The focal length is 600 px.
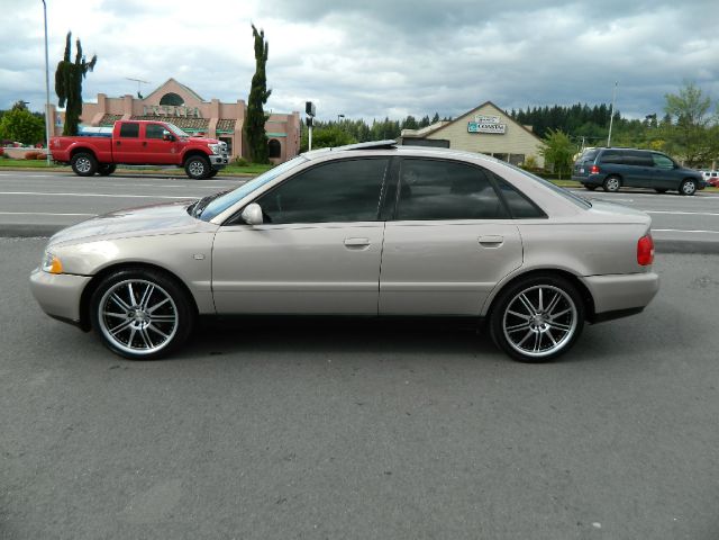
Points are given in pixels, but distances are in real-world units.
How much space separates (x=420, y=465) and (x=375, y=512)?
44 cm

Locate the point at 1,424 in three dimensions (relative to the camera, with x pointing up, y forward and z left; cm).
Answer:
(-81, 317, 188)

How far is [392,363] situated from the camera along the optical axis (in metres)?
4.20

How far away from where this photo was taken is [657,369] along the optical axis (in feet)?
14.0

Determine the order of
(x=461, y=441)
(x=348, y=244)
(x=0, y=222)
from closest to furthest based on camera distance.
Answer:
(x=461, y=441)
(x=348, y=244)
(x=0, y=222)

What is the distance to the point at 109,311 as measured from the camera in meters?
4.13

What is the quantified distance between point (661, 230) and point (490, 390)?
8897 mm

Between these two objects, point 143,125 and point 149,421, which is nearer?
point 149,421

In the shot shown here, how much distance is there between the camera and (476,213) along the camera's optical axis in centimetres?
422

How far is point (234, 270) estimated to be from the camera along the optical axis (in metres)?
4.07

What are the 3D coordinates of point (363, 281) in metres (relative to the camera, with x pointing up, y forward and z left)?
(-0.08, 4.11, -0.03)

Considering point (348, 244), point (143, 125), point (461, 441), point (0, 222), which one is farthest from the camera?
point (143, 125)

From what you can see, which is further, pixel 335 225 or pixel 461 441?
pixel 335 225

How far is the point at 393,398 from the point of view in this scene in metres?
3.63

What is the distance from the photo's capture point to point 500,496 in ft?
8.70

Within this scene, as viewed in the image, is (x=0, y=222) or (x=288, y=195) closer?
(x=288, y=195)

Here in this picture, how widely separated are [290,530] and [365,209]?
233cm

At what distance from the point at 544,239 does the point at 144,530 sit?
3047 millimetres

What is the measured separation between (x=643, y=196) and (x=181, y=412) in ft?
67.5

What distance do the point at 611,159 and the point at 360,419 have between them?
867 inches

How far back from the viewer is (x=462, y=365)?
4219 millimetres

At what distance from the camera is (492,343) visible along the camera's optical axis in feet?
15.4

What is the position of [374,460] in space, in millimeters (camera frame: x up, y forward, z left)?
(-923, 2920, -74)
